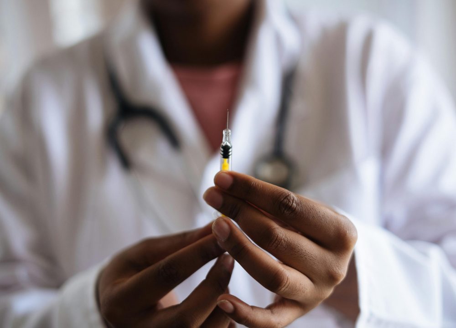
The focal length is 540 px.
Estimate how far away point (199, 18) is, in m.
0.605
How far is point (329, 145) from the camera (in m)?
0.590
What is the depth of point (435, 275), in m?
0.495
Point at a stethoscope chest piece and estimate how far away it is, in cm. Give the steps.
Position in the image: (275, 170)
Endpoints: (255, 164), (293, 175)
Apparent span = sqrt((293 - 255)^2 + (175 - 164)^2) = 40 px
Physical span: about 4.2 cm
Depth = focal length * physical span / apparent span = 540 * 4.2 / 40 = 56.7 cm
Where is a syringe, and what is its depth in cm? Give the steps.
Position in the image: (226, 148)
Endpoints: (225, 170), (228, 110)
Apparent span = sqrt((228 - 225)^2 + (170 - 110)^2) = 60 px
Physical span: about 4.4 cm
Depth = focal length * physical span / apparent span = 540 * 4.4 / 60 = 39.6 cm
